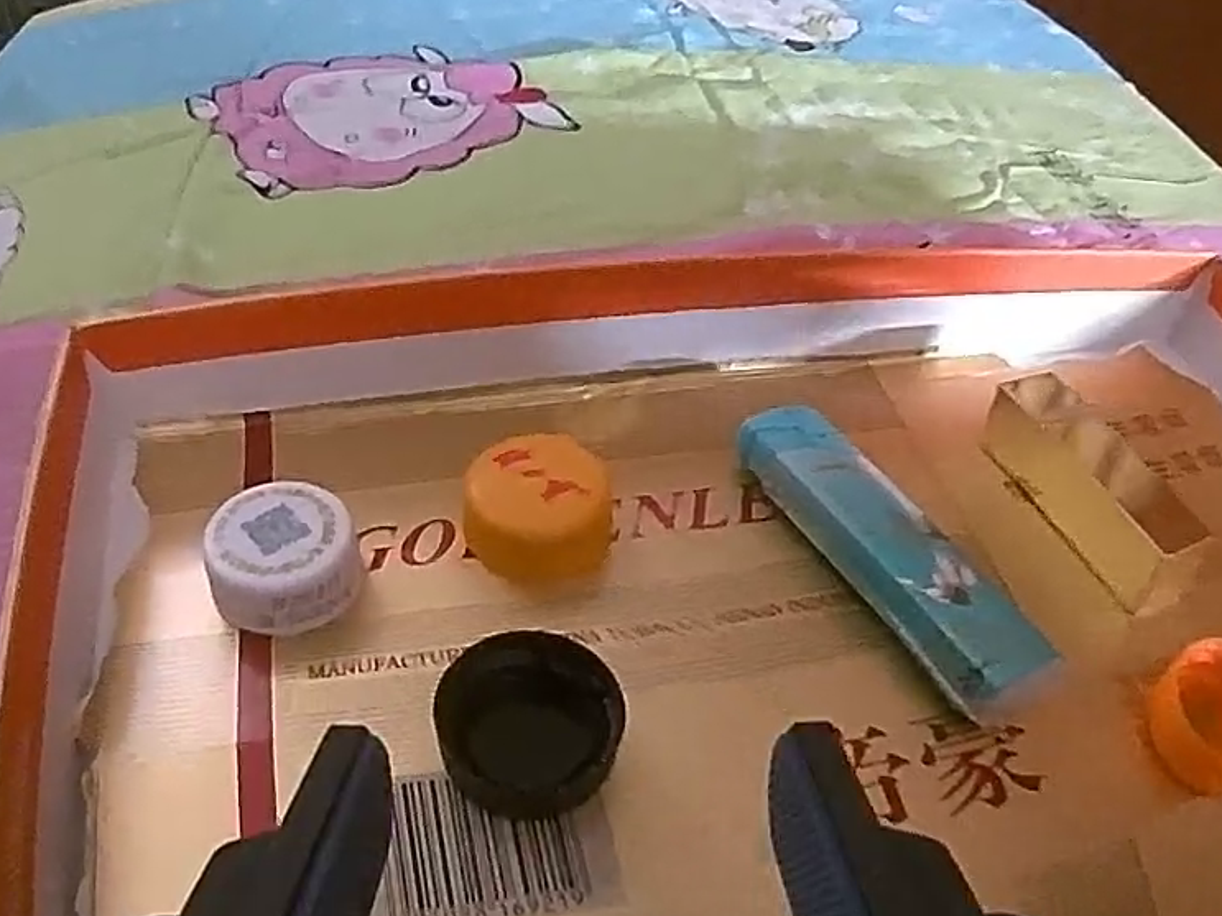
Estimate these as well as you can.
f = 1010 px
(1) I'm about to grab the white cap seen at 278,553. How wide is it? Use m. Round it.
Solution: About 0.03 meters
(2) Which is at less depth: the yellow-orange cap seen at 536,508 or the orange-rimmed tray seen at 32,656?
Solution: The orange-rimmed tray
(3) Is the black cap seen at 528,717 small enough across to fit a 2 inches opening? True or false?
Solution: True
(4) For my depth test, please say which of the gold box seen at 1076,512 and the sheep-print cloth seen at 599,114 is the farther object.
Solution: The sheep-print cloth
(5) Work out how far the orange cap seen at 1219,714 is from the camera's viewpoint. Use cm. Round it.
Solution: About 17 centimeters
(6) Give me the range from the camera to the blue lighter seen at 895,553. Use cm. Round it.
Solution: About 19 centimeters
